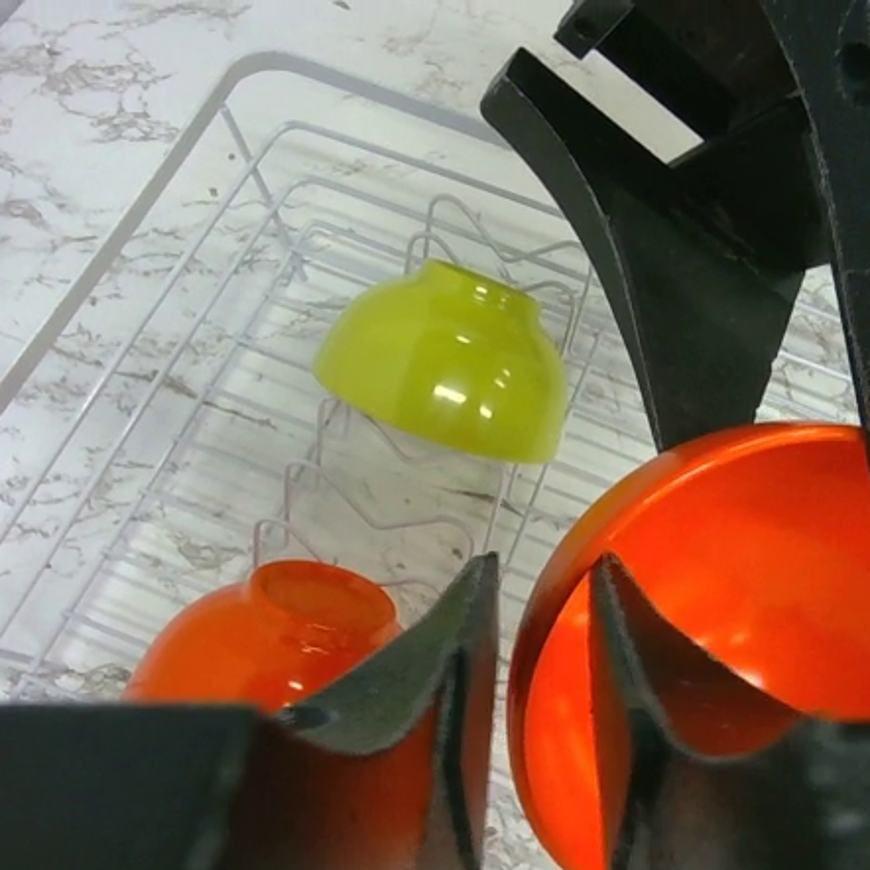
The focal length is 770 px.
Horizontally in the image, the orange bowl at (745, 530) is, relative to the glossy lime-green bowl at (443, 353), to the right.
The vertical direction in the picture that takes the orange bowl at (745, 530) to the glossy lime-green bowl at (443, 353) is up.
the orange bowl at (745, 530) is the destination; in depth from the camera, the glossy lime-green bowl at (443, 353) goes closer
